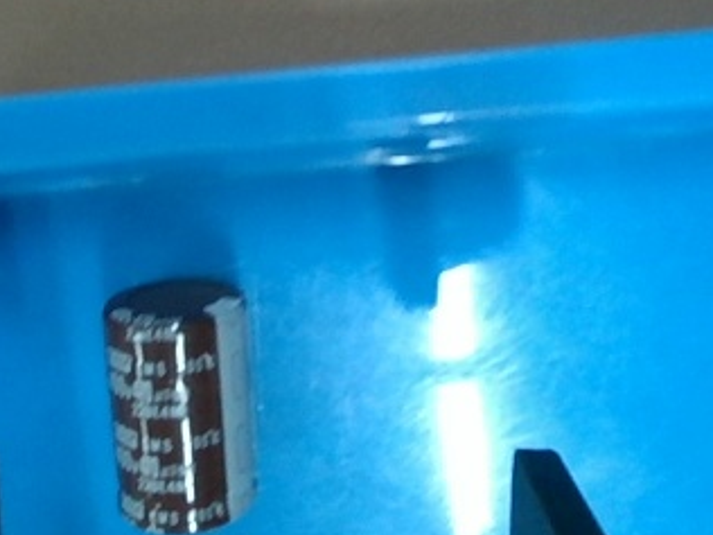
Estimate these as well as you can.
1. Is the brown capacitor thinner than 1 cm across? Return a boolean.
false
2. The brown capacitor at (181, 407) needs to end up where the blue tray at (709, 267) is; how far left/right, up/down and forward/back should it go by the camera's axes?
right by 11.6 cm / up by 2.5 cm / forward by 2.4 cm
